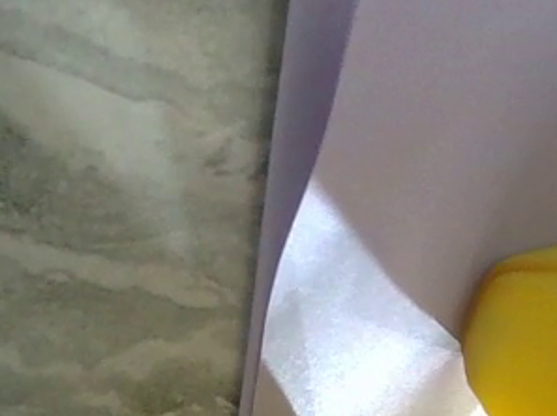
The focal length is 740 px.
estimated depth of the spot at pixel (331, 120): 3 inches
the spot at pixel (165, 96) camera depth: 3 inches
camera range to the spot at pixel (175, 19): 3 inches
